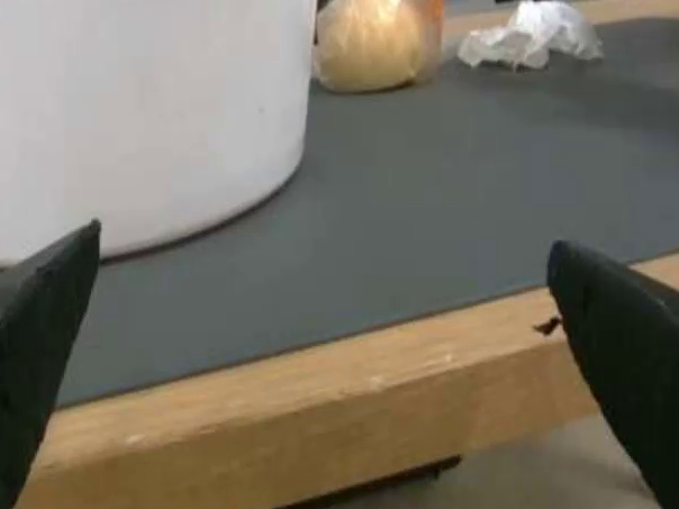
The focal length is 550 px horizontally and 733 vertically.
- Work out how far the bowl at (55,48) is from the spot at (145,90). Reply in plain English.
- Taking depth into account, the bowl at (55,48) and the spot at (145,90) are 1.1 in apart.
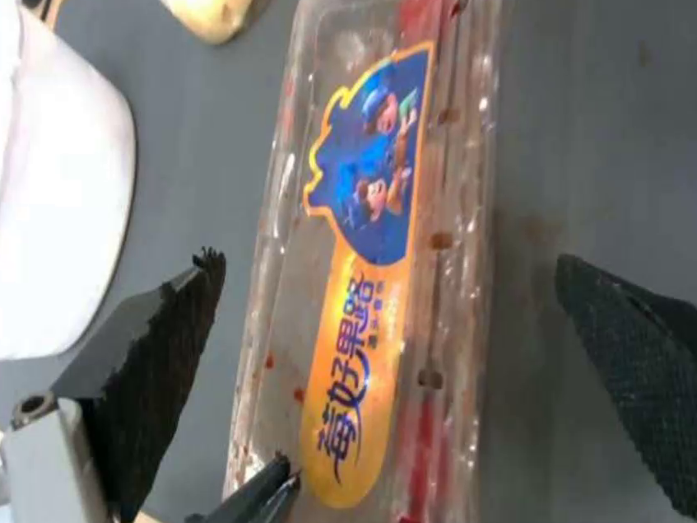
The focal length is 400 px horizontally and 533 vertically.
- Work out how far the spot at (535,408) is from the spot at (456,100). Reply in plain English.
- Taking depth into account, the spot at (535,408) and the spot at (456,100) are 3.4 in apart.
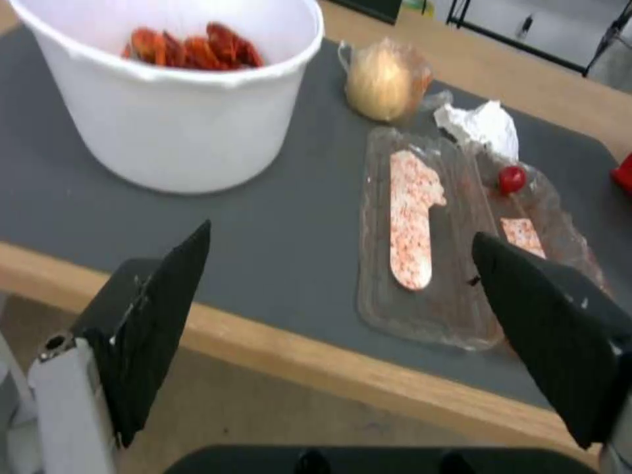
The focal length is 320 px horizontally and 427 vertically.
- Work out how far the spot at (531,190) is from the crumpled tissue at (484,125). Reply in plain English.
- Taking depth into account, the spot at (531,190) and the crumpled tissue at (484,125) are 3.5 in apart.
